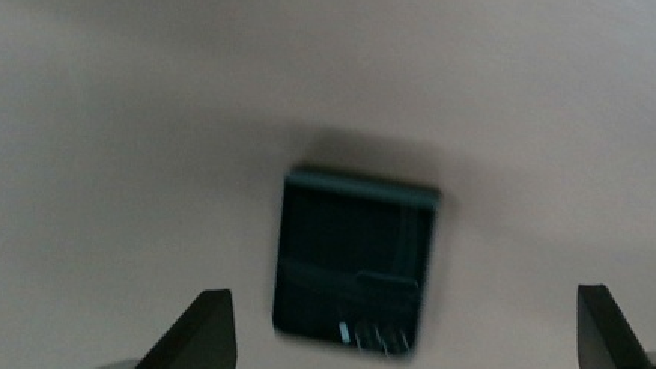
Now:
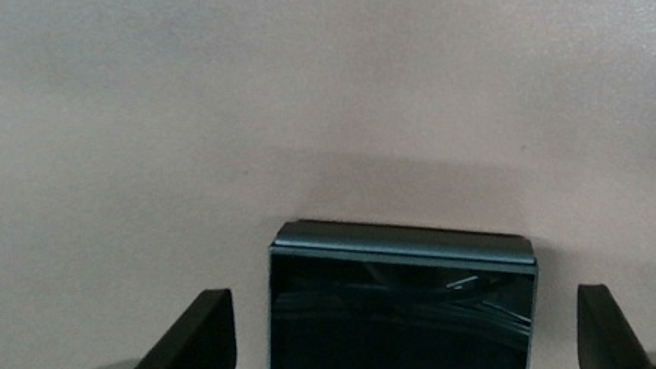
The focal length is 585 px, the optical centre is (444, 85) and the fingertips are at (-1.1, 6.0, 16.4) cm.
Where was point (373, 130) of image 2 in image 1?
[375, 104]
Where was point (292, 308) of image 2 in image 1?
[296, 218]
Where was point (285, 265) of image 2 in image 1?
[296, 192]
